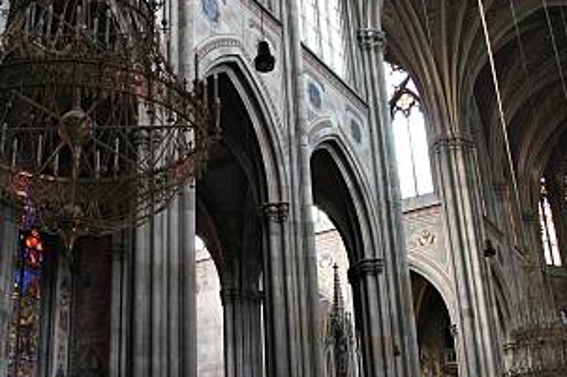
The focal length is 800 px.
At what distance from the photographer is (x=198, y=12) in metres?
12.9

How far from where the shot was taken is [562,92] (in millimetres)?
33080

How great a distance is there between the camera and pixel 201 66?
41.9 feet

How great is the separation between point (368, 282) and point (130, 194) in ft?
34.2

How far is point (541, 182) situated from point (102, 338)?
25.7 meters

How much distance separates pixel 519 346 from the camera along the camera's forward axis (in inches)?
702

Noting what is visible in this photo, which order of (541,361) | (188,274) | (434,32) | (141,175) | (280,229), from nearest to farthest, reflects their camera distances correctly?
(141,175) → (188,274) → (280,229) → (541,361) → (434,32)

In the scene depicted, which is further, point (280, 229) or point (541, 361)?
point (541, 361)

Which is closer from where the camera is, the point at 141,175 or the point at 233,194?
the point at 141,175

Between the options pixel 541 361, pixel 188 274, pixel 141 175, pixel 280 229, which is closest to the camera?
pixel 141 175

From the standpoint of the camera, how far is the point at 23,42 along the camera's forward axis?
657cm

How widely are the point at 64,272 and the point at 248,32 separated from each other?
582 cm

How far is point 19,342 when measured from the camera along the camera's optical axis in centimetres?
1431

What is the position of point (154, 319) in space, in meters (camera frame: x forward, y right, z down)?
(9.90, -1.61, 1.64)

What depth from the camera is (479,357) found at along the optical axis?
2297 cm

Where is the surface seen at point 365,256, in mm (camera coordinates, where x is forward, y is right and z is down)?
(17552, 1744, 1459)

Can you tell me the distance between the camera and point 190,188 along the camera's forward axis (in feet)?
35.4

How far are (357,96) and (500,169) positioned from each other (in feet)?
44.2

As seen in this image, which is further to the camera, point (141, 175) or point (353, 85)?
point (353, 85)

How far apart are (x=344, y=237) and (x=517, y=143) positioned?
55.6 feet

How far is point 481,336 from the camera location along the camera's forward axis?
2319 cm

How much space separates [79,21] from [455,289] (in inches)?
749

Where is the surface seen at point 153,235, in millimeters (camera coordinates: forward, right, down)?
(10360, -1709, 613)
